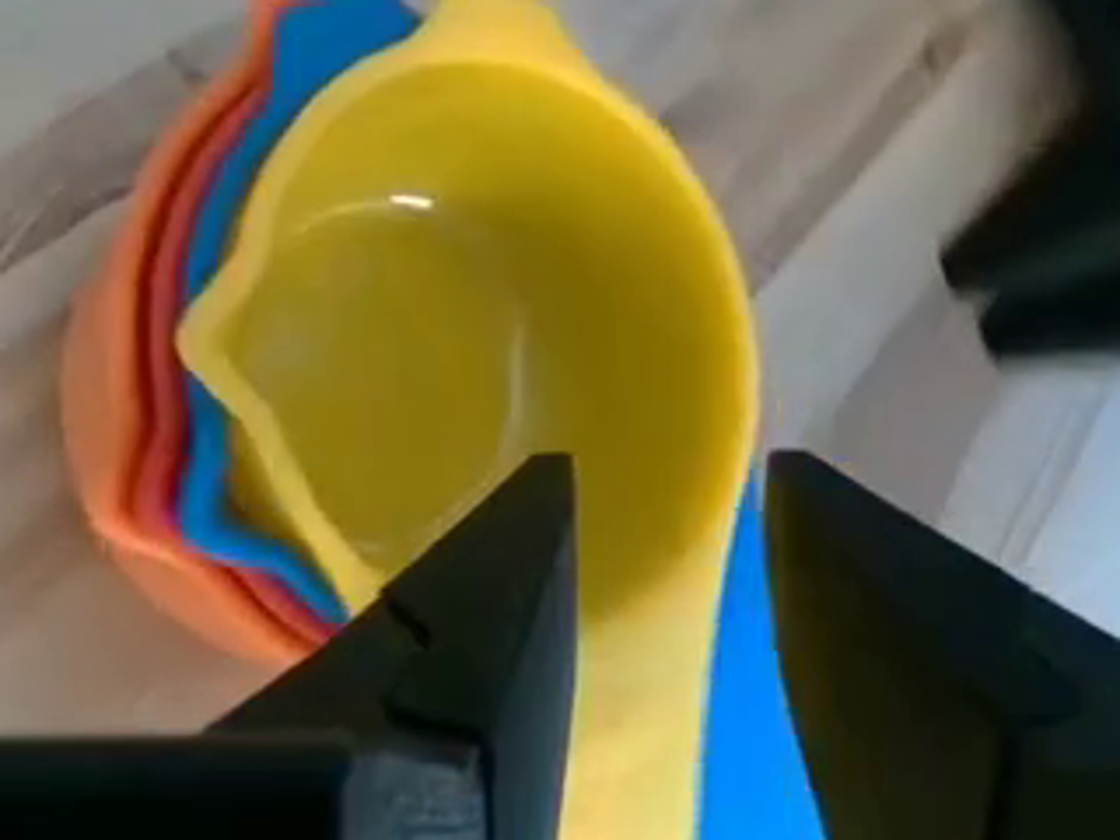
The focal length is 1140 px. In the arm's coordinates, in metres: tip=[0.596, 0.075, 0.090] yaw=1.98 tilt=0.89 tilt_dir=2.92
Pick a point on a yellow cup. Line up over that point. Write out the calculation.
Yellow cup: at (467, 355)
Where the gripper would land: (310, 565)
Offset right in the picture: about 0.007 m
Offset up in the picture: about 0.027 m
Picture right, in the arm's axes = (cos(yaw), sin(yaw)) = (cos(1.98), sin(1.98)) = (-0.398, 0.917)
Picture up, in the arm's axes = (-sin(yaw), cos(yaw)) = (-0.917, -0.398)
Move = offset right * picture right + offset up * picture up = 0.007 * (-0.398, 0.917) + 0.027 * (-0.917, -0.398) = (-0.028, -0.004) m
Goal = tip + move = (0.596, 0.075) + (-0.028, -0.004) = (0.568, 0.071) m
Distance to move = sqrt((-0.028)^2 + (-0.004)^2) = 0.028 m
Lined up to begin with (within 0.02 m)? 0.028 >= 0.02, so no
